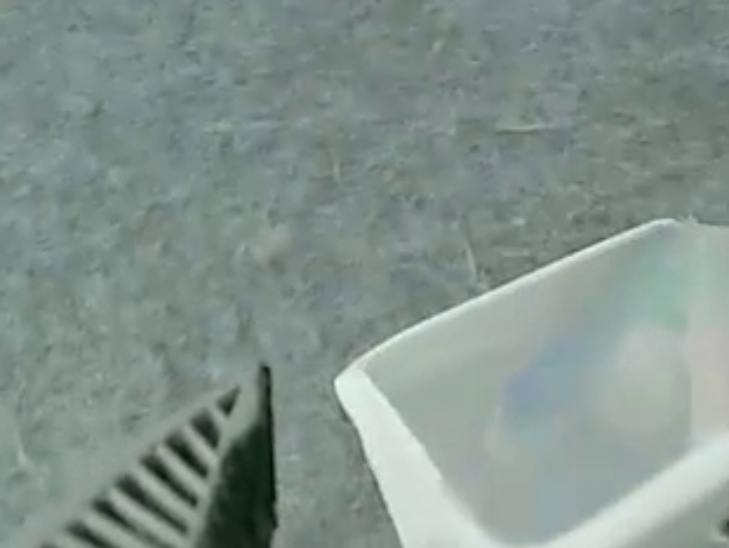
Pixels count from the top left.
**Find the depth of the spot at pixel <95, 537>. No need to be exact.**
about 10 centimeters

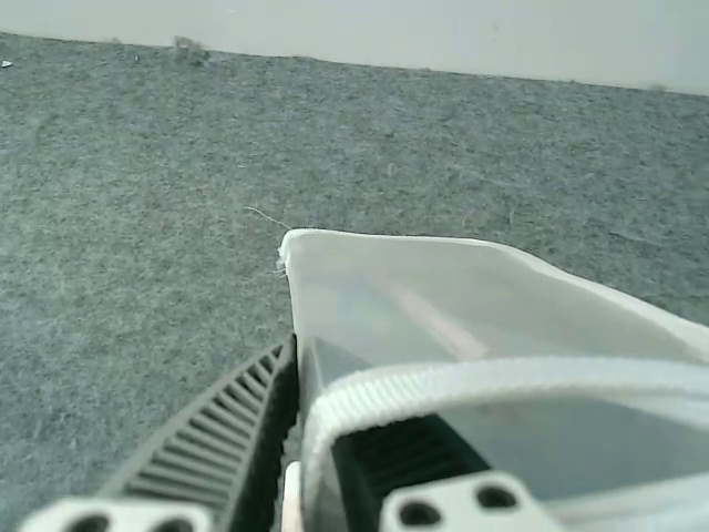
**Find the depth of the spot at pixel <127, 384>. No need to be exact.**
about 23 centimeters

